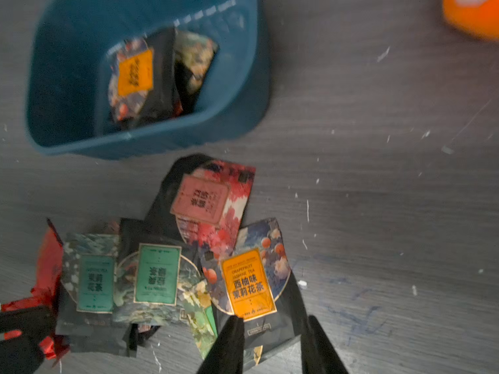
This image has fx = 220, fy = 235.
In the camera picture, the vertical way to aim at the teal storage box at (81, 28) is up.
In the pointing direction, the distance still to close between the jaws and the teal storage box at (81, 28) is 0.231 m.
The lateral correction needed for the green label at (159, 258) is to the left.
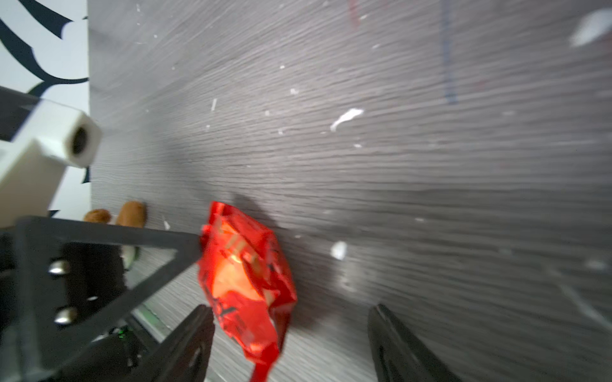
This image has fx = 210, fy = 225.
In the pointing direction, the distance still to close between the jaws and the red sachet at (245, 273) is 0.013 m.
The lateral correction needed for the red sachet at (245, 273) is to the left.
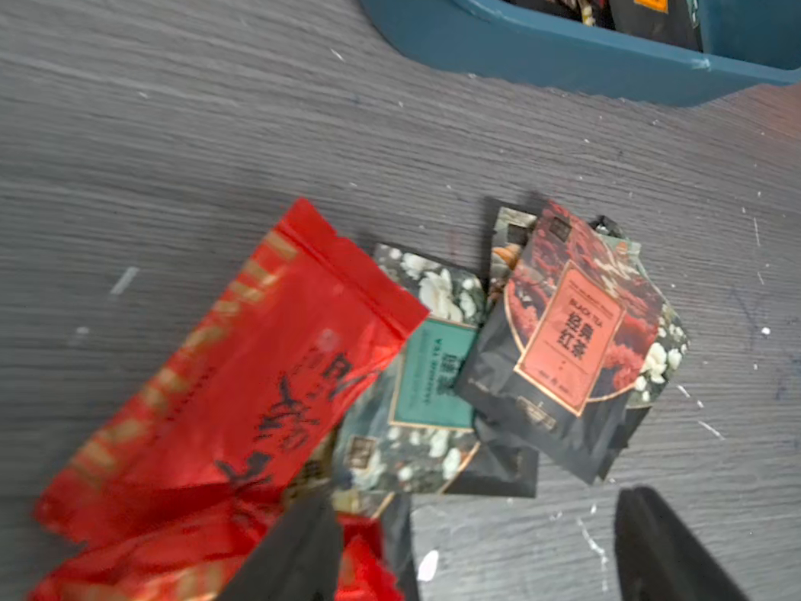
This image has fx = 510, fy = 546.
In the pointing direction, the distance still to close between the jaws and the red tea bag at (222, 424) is 0.046 m.
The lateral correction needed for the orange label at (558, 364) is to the right.
